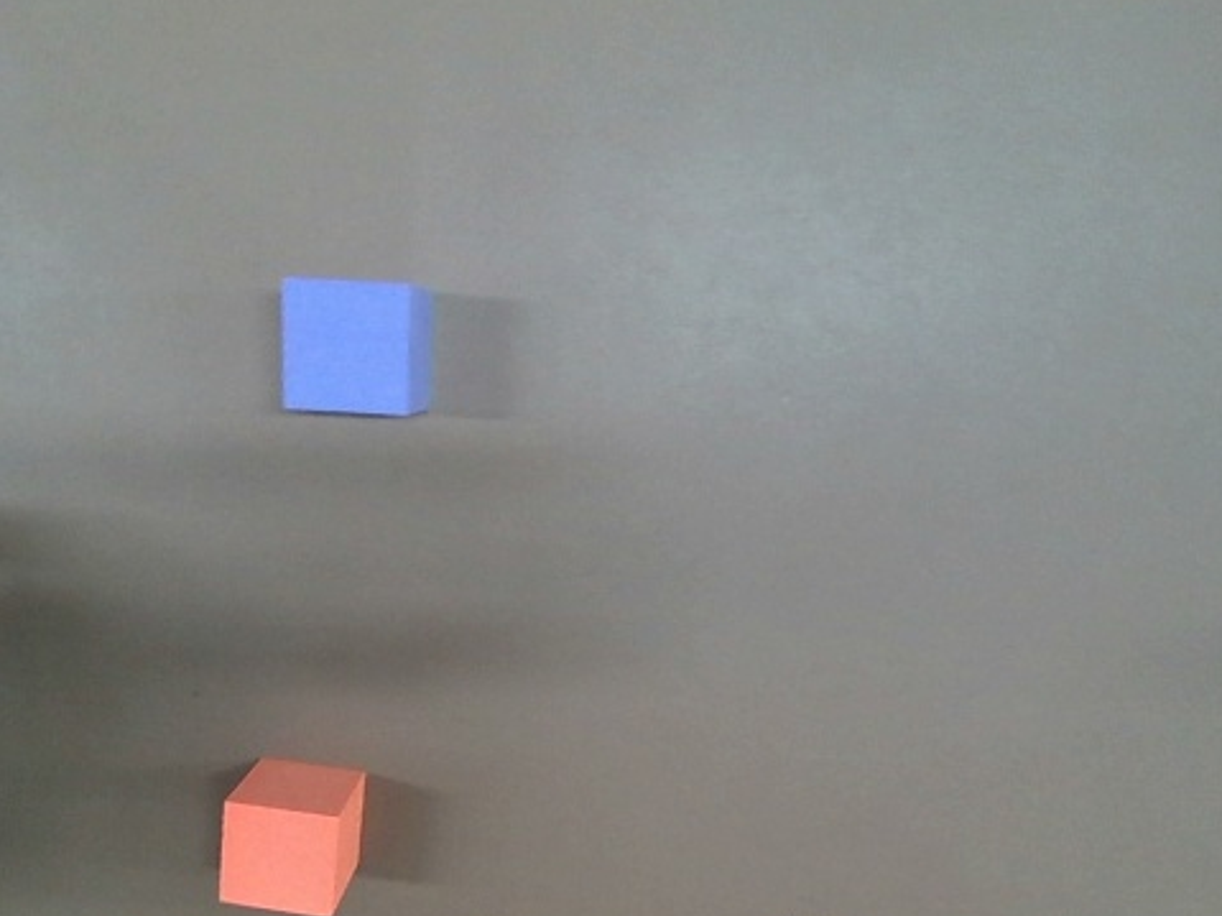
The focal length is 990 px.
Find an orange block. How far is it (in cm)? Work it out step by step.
Location: (292, 822)
Endpoints: (281, 909), (300, 765)
Size in pixels = sqrt((300 - 281)^2 + (909 - 765)^2) = 145 px
Real size ≈ 7.7 cm
Distance from the camera = focal length * real size / size in pixels = 990 * 7.7 / 145 = 52.6 cm
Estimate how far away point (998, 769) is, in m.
0.549
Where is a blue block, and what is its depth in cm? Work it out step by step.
Location: (355, 350)
Endpoints: (357, 281), (357, 412)
Size in pixels = 412 - 281 = 131 px
Real size ≈ 5.8 cm
Distance from the camera = focal length * real size / size in pixels = 990 * 5.8 / 131 = 43.8 cm
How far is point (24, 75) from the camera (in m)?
0.489
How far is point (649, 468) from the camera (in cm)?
52.0
